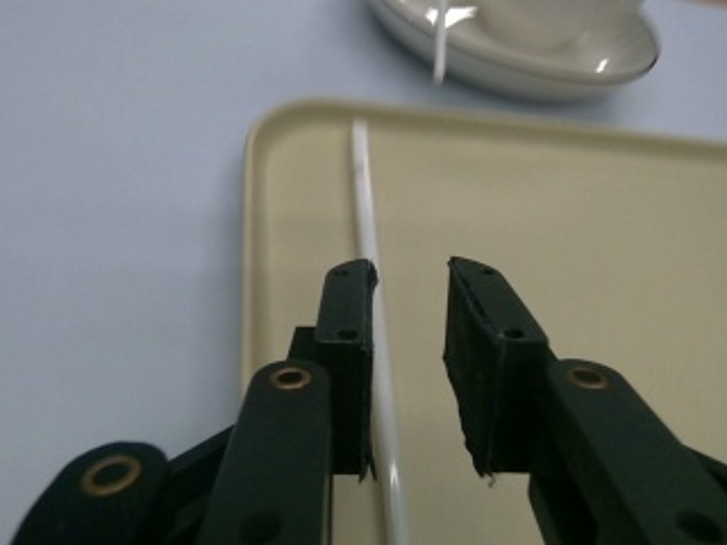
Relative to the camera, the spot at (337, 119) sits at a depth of 21 cm.
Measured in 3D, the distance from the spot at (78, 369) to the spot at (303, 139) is 12 cm.
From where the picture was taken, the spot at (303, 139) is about 21 cm away.
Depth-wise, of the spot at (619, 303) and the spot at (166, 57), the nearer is the spot at (619, 303).
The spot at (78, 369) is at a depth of 14 cm.
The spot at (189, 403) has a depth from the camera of 14 cm.
